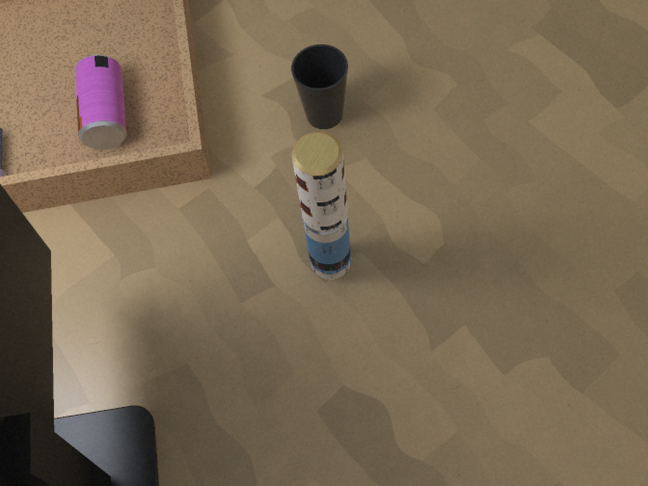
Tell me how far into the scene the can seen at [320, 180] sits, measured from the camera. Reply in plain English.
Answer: From the lens, the can seen at [320, 180] is about 937 mm away.
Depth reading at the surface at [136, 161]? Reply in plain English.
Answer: The distance from the camera to the surface at [136, 161] is 1175 mm.
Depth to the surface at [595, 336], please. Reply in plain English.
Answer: The surface at [595, 336] has a depth from the camera of 1109 mm.
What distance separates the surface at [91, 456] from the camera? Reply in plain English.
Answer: The distance between the camera and the surface at [91, 456] comes out to 1070 mm.
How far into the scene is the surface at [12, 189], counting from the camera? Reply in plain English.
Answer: The distance from the camera to the surface at [12, 189] is 1183 mm.
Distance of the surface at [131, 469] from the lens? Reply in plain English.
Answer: In this image, the depth of the surface at [131, 469] is roughly 1060 mm.
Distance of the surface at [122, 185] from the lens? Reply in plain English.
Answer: Relative to the camera, the surface at [122, 185] sits at a depth of 1221 mm.
